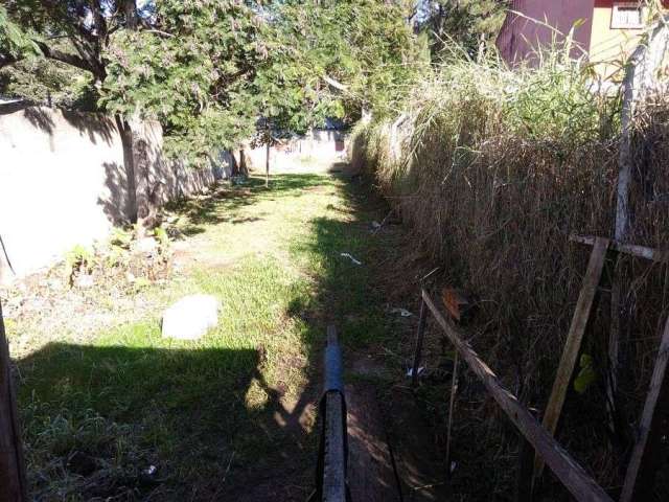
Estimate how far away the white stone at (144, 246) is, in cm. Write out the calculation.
Edge pixels: (132, 247), (157, 246)
Physical span ≈ 35.5 cm
Apparent span = √((157 - 132)² + (247 - 246)²) = 25 px
Focal length ≈ 470 px
Distance = focal length · physical span / apparent span = 470 · 35.5 / 25 = 667.4 cm
